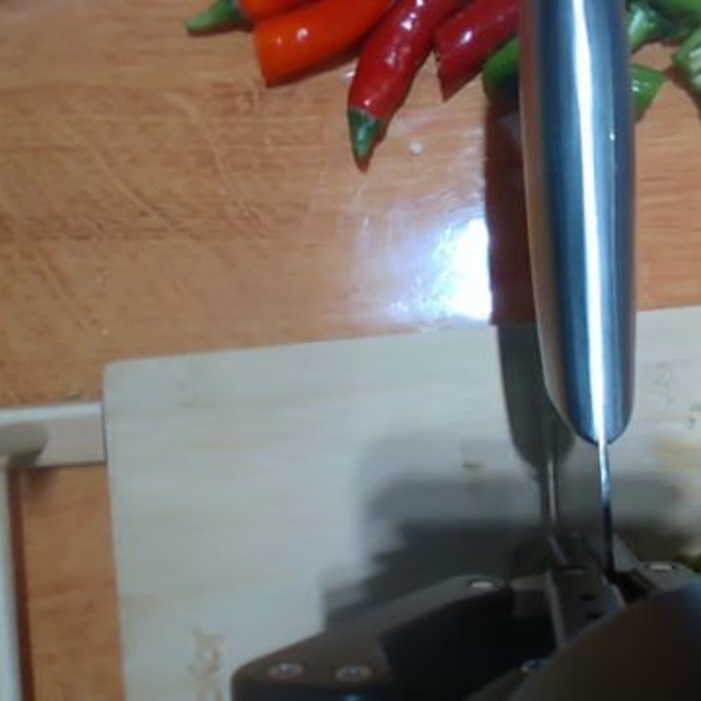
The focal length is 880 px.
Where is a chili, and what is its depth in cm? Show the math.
Pixel: (398, 41)
Opposite edges: (362, 51), (412, 81)
Size in the image = sqrt((412 - 362)**2 + (81 - 51)**2) = 58 px
Actual size ~ 1.9 cm
Depth = focal length * actual size / size in the image = 880 * 1.9 / 58 = 28.8 cm
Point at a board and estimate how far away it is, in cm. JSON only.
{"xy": [326, 464], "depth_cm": 27.8}
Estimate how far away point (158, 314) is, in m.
0.296
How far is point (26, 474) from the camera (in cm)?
29.4
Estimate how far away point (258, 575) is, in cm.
27.6
